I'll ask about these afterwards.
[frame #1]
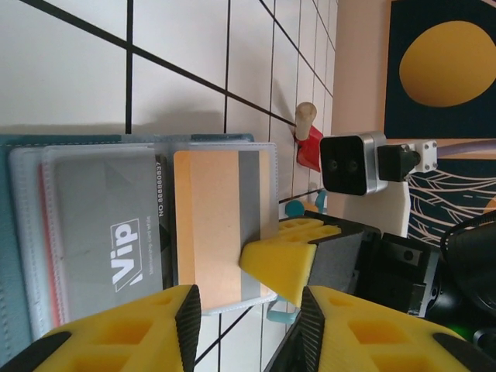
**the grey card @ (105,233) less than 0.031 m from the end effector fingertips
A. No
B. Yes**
A.

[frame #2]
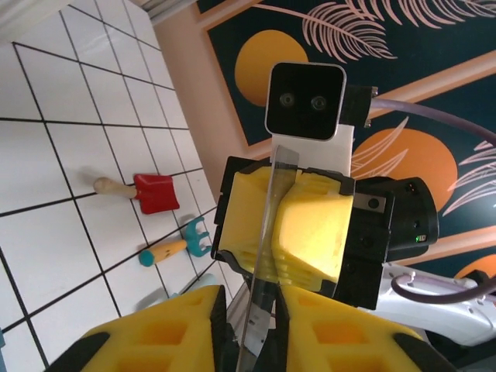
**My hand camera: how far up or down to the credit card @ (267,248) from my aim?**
up: 0.006 m

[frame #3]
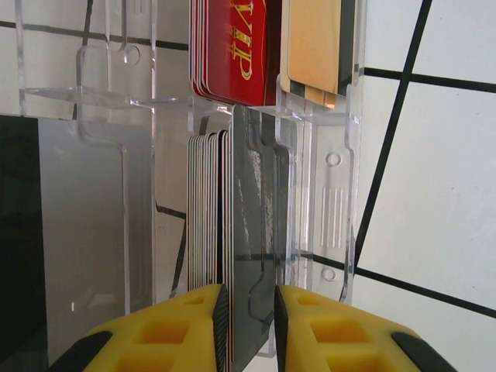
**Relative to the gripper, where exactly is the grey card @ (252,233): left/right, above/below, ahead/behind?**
right: 0.000 m, up: 0.013 m and forward: 0.017 m

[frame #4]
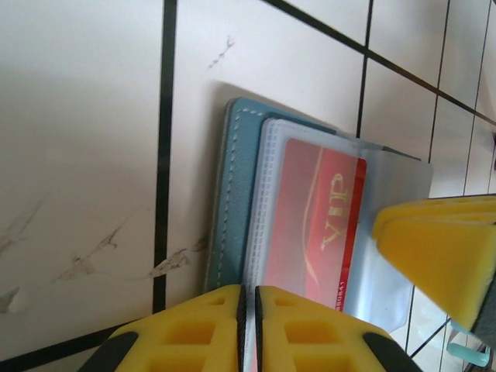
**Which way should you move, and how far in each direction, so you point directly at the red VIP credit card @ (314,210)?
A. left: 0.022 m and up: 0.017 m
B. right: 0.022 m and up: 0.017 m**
B.

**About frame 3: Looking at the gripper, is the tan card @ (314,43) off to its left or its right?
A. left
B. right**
B.

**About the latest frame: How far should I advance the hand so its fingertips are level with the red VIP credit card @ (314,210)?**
0.025 m

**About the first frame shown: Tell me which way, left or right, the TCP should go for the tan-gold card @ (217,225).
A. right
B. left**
B.

